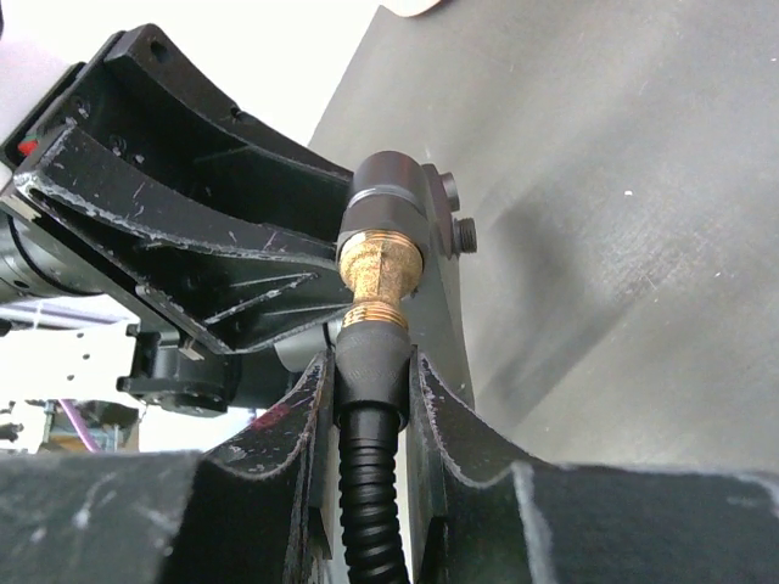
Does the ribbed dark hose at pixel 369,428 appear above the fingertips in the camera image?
no
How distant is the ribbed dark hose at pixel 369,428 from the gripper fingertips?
0.035 meters
